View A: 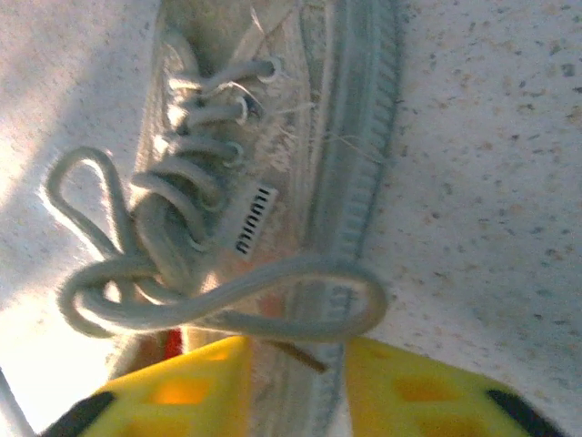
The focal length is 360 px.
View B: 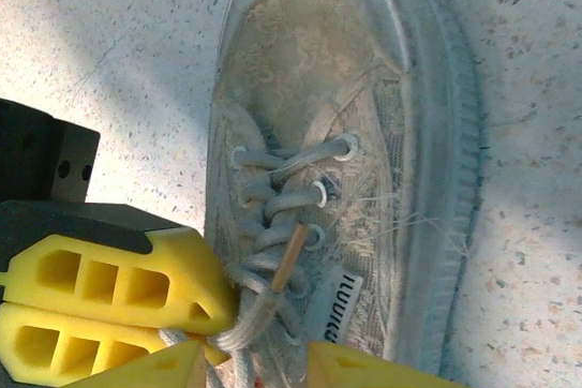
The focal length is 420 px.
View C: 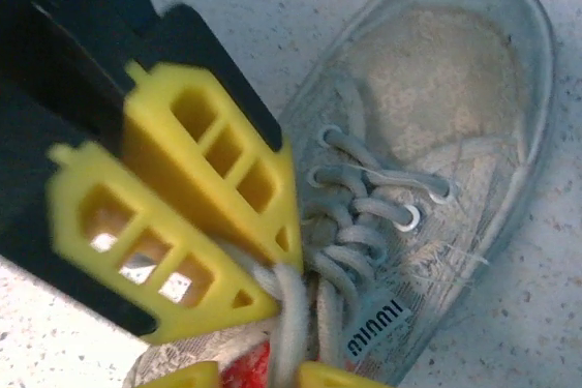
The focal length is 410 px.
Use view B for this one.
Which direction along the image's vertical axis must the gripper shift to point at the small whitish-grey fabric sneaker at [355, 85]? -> Up
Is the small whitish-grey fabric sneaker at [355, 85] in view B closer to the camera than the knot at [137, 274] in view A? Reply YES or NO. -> NO
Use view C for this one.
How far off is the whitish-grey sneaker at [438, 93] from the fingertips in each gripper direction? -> Right 6.5 centimeters; up 5.3 centimeters; forward 8.4 centimeters
